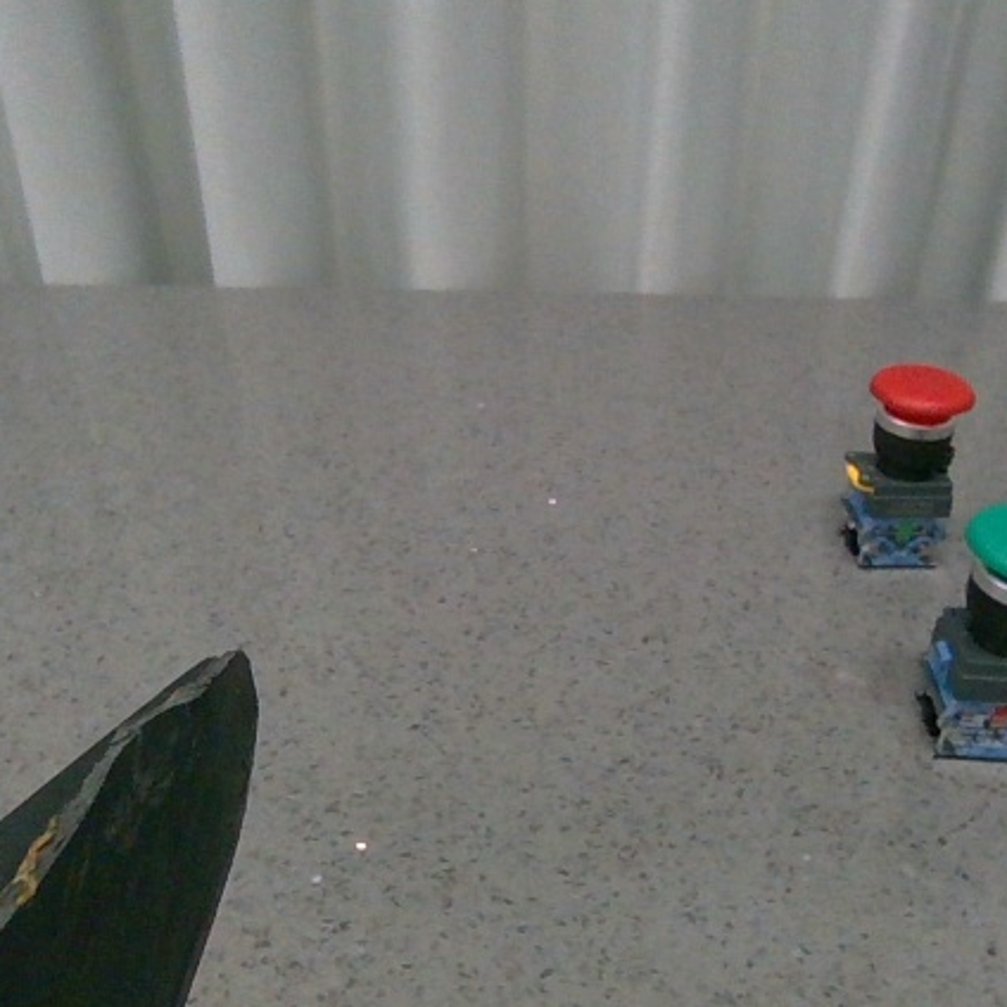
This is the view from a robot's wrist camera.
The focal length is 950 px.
Question: Check whether the width of the red button at column 920, row 395 is under 0.09 meters.
A: No
B: Yes
Answer: B: Yes

